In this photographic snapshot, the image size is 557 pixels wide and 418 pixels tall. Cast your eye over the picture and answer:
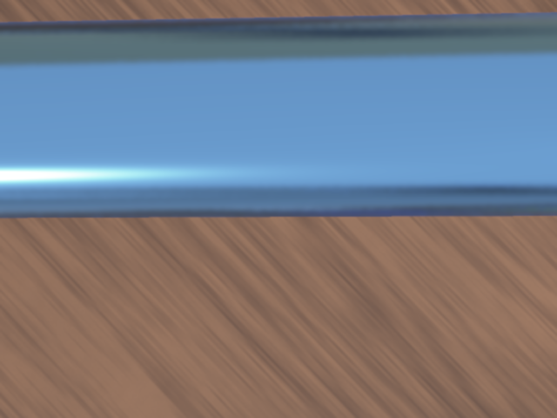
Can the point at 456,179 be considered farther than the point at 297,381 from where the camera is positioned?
No

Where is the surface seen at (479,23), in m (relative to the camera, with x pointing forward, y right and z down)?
(0.634, 0.058, -0.053)

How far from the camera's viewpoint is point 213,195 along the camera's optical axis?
64.0 centimetres

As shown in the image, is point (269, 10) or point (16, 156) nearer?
point (16, 156)

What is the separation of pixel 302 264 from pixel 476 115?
0.55m

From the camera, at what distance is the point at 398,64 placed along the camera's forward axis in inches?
24.60

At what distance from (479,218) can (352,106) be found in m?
0.56

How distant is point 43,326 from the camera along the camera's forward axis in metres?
1.15

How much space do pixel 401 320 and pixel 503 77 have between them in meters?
0.55

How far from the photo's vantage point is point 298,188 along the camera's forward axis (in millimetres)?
635

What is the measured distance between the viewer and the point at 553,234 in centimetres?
117.6

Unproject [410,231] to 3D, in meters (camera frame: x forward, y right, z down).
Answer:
(1.172, 0.070, 0.012)

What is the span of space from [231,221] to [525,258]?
0.512 ft

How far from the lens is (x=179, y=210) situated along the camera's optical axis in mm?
650

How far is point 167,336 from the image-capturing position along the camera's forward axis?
3.772ft

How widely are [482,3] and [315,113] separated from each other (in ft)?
1.95

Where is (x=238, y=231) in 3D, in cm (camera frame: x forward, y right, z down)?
(116.6, -2.1, 1.2)

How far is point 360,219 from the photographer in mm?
1171

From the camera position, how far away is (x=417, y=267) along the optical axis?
1.17 meters

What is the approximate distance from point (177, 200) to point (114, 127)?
0.03m
